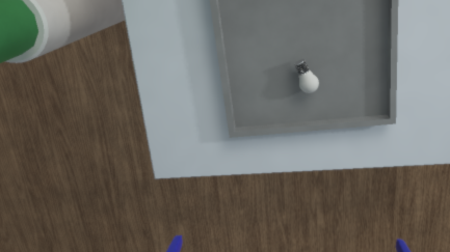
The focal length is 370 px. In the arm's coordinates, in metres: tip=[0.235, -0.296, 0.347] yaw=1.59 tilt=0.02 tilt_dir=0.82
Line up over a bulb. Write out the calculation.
Bulb: at (306, 77)
Where the gripper would land: (278, 55)
Error right in the picture ~ 0.032 m
Error up in the picture ~ -0.020 m
Picture right, in the arm's axes = (cos(yaw), sin(yaw)) = (cos(1.59), sin(1.59)) = (-0.019, 1.000)
Picture up, in the arm's axes = (-sin(yaw), cos(yaw)) = (-1.000, -0.019)
Move = error right * picture right + error up * picture up = 0.032 * (-0.019, 1.000) + (-0.020) * (-1.000, -0.019) = (0.019, 0.032) m
Goal = tip + move = (0.235, -0.296) + (0.019, 0.032) = (0.254, -0.264) m
Length of the move = sqrt(0.019**2 + 0.032**2) = 0.037 m
Lined up already (within 0.02 m)? 0.037 >= 0.02, so no
